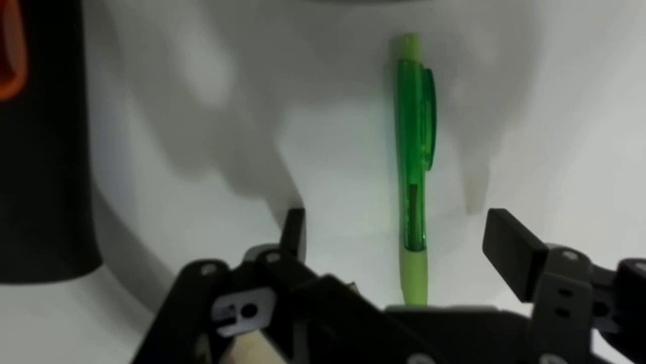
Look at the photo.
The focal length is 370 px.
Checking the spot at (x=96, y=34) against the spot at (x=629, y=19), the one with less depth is the spot at (x=96, y=34).
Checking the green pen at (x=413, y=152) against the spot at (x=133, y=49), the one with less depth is the spot at (x=133, y=49).
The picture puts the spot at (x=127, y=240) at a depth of 15.7 centimetres.
